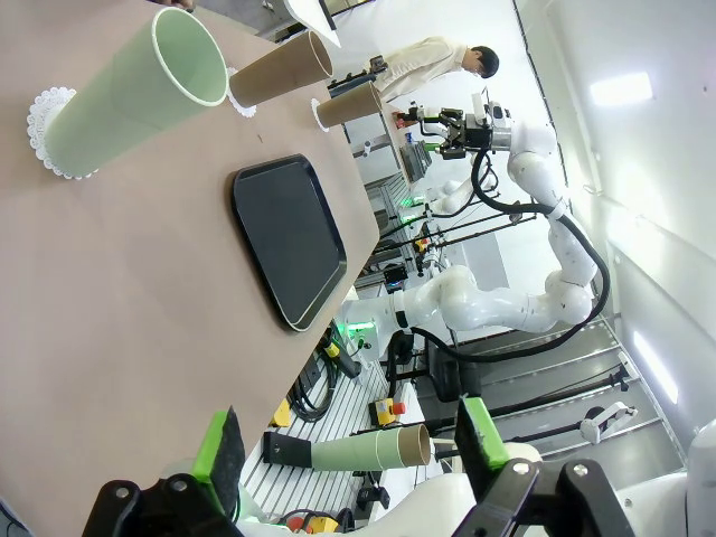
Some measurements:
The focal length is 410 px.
From where the picture was taken, the spot at pixel (538, 83) is about 10 feet away.
From where the picture was taken, the spot at pixel (132, 389) is about 1 foot away.
The spot at pixel (693, 264) lies at roughly 7 feet from the camera.
From where the picture was taken, the spot at pixel (429, 217) is about 8 feet away.
